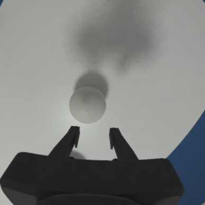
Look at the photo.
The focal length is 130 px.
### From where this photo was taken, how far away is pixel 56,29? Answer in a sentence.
Along the camera's viewing axis, pixel 56,29 is 0.215 m out.

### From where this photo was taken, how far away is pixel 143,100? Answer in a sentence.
Along the camera's viewing axis, pixel 143,100 is 0.275 m out.

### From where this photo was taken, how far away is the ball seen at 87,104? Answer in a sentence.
Along the camera's viewing axis, the ball seen at 87,104 is 0.204 m out.

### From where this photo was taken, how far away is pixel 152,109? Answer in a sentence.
Along the camera's viewing axis, pixel 152,109 is 0.284 m out.

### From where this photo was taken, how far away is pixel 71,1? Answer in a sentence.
Along the camera's viewing axis, pixel 71,1 is 0.197 m out.

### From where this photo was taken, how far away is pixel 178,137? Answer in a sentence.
Along the camera's viewing axis, pixel 178,137 is 0.318 m out.

